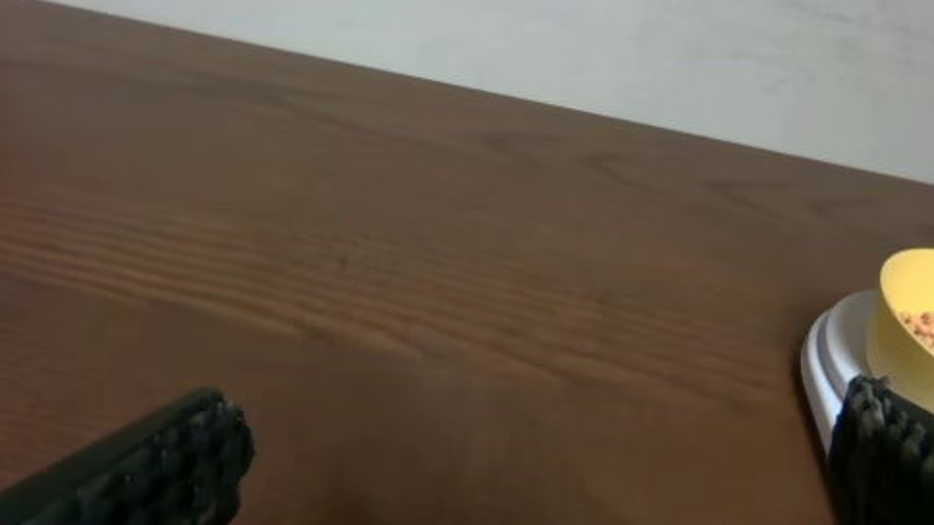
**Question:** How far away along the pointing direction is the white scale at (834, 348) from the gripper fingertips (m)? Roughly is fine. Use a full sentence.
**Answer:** For the fingertips to be even with the white scale at (834, 348), the arm must advance 0.19 meters.

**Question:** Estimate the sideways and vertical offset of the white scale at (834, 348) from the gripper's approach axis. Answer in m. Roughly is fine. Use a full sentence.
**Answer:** To line the gripper up with the white scale at (834, 348) in its own frame, it should move 0.15 meters to the right and 0.14 meters down.

